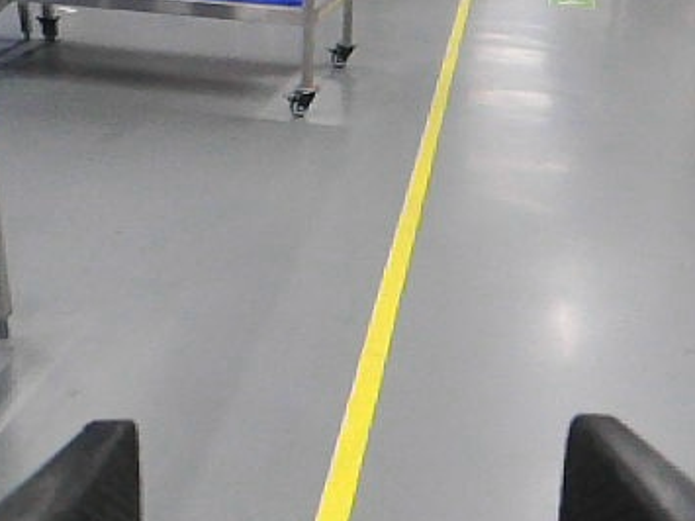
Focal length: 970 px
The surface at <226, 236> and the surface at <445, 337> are 0.76 m apart.
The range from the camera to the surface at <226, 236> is 2.68 m.
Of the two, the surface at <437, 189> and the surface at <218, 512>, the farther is the surface at <437, 189>.
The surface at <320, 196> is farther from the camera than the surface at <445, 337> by 0.73 m.
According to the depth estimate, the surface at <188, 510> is 1.68 m from the camera.
